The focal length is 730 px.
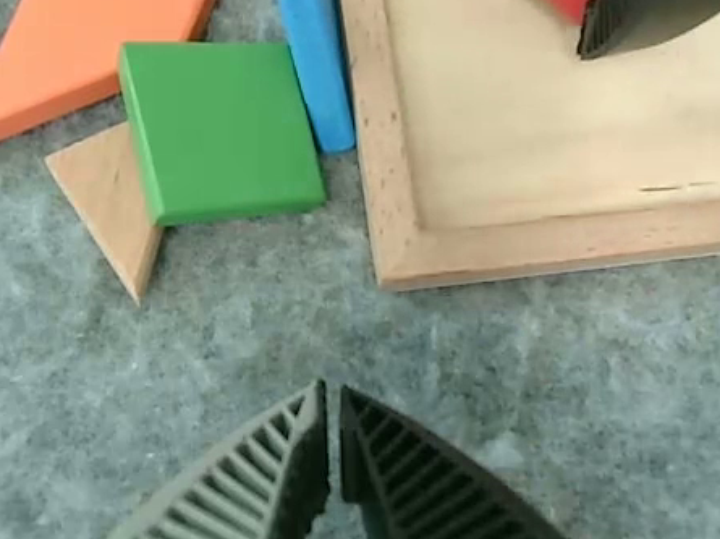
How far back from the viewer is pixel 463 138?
0.164 meters

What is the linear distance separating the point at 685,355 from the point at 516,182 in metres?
0.052

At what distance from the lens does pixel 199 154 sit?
0.489ft

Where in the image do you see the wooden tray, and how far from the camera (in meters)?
(393, 164), 0.155 meters

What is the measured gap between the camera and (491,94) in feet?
0.549

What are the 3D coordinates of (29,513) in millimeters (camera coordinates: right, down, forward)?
(-62, 46, 141)

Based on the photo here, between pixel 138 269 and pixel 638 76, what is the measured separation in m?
0.120

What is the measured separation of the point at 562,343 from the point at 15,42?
131 millimetres

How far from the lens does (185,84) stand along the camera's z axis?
15.1cm

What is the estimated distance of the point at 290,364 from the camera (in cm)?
15.0

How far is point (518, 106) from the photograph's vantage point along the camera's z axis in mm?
167

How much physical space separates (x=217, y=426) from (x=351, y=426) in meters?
0.041

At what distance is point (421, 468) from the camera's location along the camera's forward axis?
0.341 ft

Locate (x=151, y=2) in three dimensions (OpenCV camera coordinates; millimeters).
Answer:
(-45, -58, 165)

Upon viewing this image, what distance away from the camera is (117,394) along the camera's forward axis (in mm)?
147
